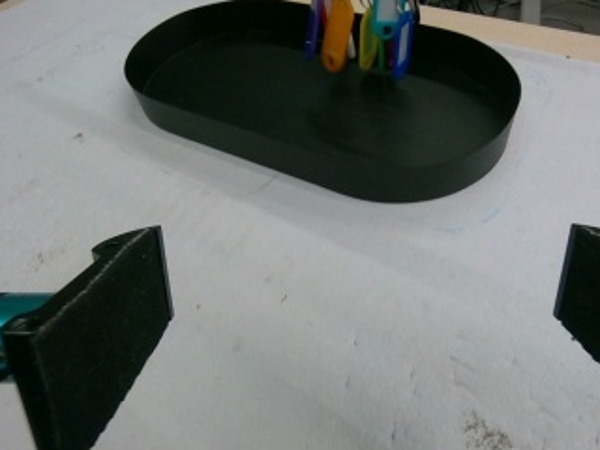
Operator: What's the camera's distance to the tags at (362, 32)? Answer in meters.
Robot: 0.286 m
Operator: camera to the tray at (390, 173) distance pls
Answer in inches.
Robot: 8.8 in
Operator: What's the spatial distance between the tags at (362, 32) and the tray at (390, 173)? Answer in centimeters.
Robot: 12.5 cm
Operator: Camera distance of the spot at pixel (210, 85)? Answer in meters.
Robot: 0.339 m
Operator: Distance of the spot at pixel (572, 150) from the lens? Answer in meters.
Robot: 0.246 m
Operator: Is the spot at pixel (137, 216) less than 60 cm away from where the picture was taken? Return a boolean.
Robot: True
